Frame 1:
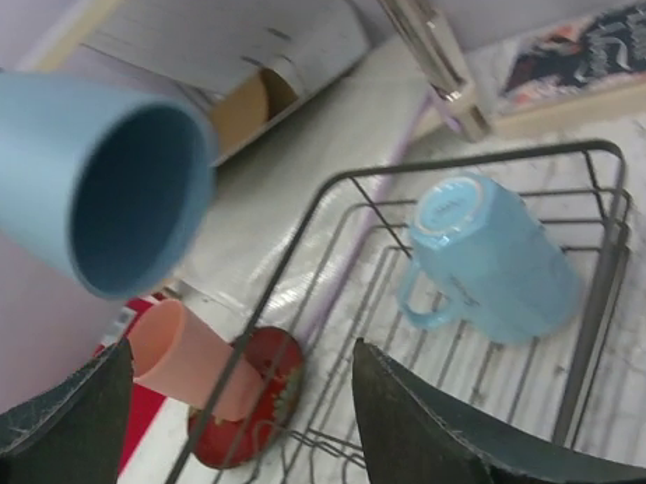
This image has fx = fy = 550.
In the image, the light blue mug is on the right.
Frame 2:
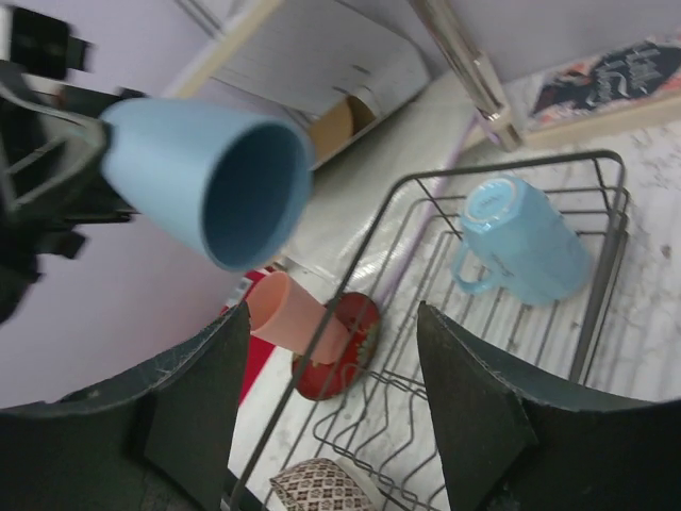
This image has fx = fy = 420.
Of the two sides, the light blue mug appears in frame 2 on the right.
